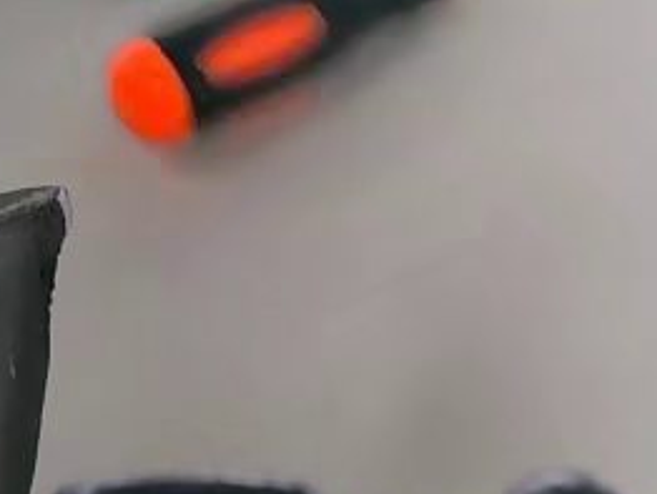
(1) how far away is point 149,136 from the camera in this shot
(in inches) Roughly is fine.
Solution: 8 inches
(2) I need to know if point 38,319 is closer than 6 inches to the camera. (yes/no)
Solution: yes
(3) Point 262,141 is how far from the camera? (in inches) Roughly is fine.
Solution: 8 inches
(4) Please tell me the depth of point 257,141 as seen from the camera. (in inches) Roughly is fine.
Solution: 8 inches
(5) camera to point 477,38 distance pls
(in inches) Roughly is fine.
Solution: 9 inches
